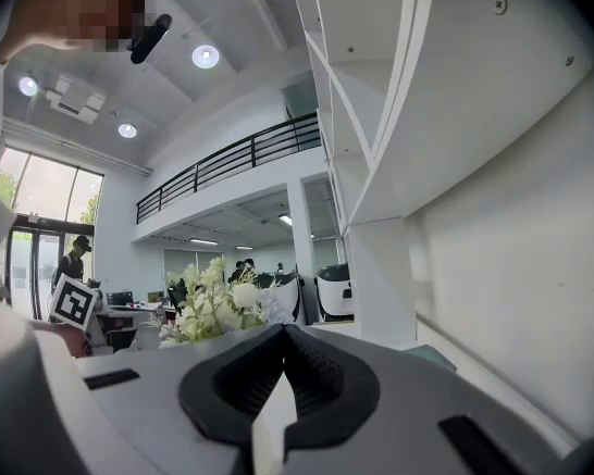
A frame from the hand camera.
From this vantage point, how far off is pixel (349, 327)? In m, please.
0.797 m
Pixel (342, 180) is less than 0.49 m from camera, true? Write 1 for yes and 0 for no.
0
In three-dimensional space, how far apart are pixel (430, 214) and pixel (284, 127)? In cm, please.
287.9 cm
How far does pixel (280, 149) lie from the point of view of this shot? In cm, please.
257.6 cm
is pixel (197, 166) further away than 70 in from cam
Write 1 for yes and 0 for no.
1
